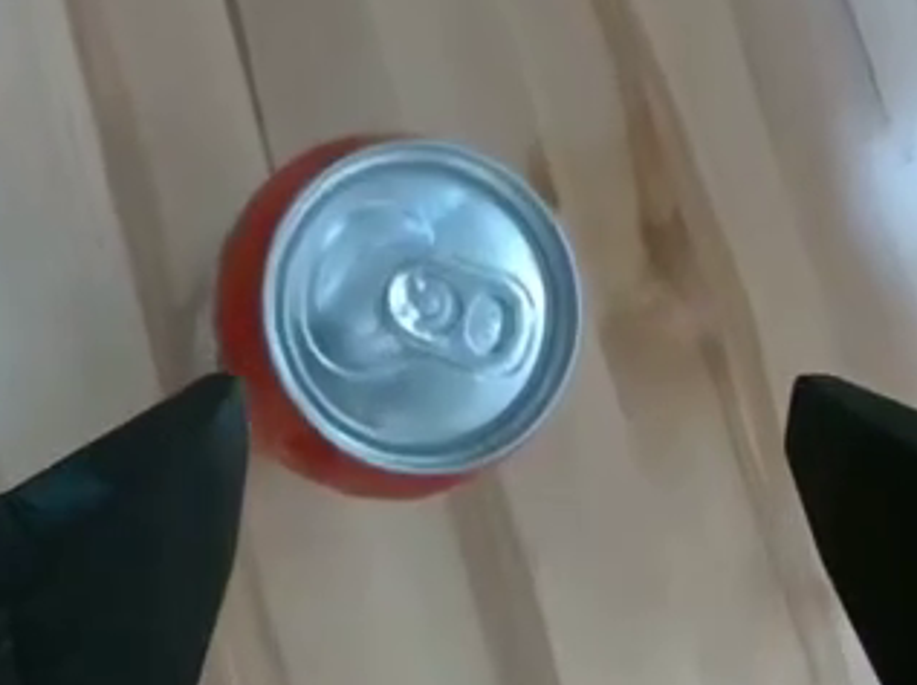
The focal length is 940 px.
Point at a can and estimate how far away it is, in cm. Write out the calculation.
Position in the image: (397, 287)
Opposite edges: (215, 316), (579, 316)
Size in pixels = 579 − 215 = 364 px
Actual size ≈ 6.0 cm
Distance from the camera = focal length × actual size ÷ size in pixels = 940 × 6.0 ÷ 364 = 15.5 cm
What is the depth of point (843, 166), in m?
0.341
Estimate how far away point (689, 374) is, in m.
0.307
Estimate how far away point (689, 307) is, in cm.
31.1
